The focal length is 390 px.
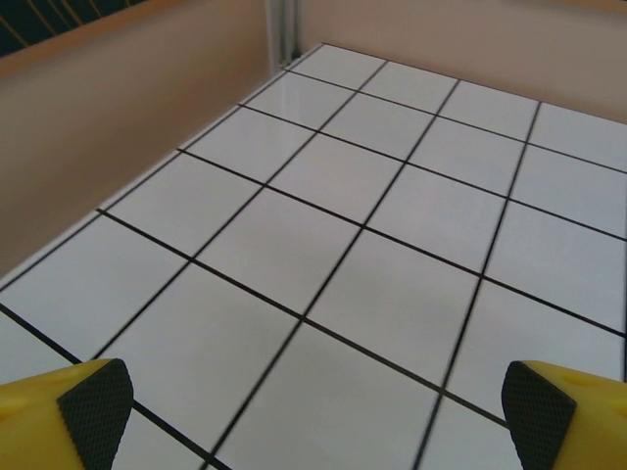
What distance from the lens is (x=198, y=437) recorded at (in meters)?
0.22

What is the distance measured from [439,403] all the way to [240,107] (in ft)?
1.20

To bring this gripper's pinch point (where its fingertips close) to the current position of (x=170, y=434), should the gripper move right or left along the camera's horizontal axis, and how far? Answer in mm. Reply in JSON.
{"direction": "left", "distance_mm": 82}

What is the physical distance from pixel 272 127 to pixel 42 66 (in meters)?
0.21

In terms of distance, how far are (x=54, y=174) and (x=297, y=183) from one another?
0.21 m

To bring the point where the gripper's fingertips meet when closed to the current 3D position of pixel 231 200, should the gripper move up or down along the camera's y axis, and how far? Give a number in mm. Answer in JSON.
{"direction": "up", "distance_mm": 67}

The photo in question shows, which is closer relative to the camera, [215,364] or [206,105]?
[215,364]

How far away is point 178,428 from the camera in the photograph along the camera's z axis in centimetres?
22.1

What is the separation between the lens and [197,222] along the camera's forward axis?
327 millimetres

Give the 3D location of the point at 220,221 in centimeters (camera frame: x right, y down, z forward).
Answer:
(-7.7, -1.3, 32.8)

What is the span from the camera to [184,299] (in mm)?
278

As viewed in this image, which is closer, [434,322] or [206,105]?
[434,322]

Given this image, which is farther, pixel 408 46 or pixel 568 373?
pixel 408 46

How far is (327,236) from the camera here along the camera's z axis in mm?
320

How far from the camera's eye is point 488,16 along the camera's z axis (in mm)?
444

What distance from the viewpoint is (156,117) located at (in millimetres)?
404

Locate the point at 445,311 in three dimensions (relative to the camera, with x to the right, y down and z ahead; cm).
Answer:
(9.5, 5.3, 27.5)

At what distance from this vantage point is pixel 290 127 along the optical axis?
0.42m

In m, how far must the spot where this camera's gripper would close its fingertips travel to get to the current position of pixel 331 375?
0.16

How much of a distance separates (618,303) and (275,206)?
27.5cm

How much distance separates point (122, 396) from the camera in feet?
0.30

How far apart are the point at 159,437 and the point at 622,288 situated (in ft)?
1.11

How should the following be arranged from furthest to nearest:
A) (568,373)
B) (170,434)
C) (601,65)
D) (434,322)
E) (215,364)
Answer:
(601,65) → (434,322) → (215,364) → (170,434) → (568,373)

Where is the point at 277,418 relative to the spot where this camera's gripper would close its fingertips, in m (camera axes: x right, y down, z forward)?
(-0.021, 0.072, 0.132)

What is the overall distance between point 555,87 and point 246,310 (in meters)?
0.45

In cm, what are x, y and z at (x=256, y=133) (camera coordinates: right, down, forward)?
(-5.9, -11.1, 41.4)

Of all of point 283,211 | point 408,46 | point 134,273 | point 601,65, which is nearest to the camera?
point 134,273
